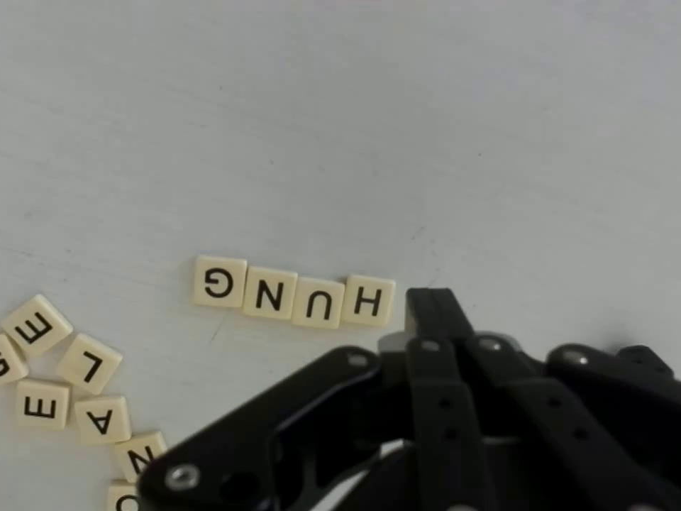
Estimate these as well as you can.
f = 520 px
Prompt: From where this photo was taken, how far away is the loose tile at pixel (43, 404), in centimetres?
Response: Roughly 20.2 cm from the viewpoint.

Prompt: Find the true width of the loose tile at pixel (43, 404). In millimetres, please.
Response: 20 mm wide.

